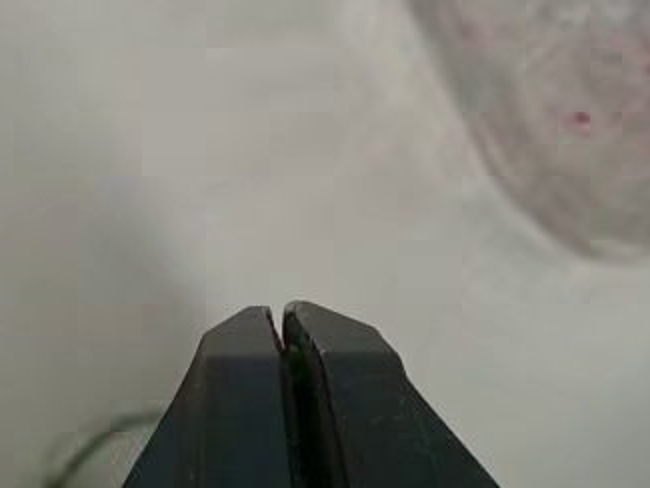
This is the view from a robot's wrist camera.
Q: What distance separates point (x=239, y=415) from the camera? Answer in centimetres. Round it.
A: It's 7 centimetres away.
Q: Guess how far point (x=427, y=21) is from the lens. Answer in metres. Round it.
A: Point (x=427, y=21) sits about 0.24 metres away.
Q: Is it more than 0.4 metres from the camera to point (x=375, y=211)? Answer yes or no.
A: no
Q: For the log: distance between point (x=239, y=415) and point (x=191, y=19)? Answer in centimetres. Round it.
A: Close to 14 centimetres.
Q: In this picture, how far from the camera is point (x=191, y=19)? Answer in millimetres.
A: That's 190 millimetres.
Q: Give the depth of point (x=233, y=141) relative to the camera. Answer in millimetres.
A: Maybe 180 millimetres.
